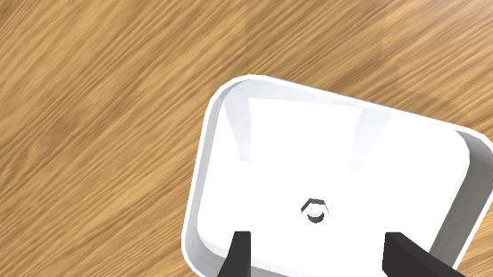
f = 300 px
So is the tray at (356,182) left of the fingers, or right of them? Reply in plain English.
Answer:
Looks like right.
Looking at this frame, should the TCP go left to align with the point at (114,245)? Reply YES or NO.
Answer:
YES.
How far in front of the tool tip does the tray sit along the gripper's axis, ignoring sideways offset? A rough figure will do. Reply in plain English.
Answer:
Close to 3 in.
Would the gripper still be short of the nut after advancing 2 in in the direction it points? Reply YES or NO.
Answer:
YES.
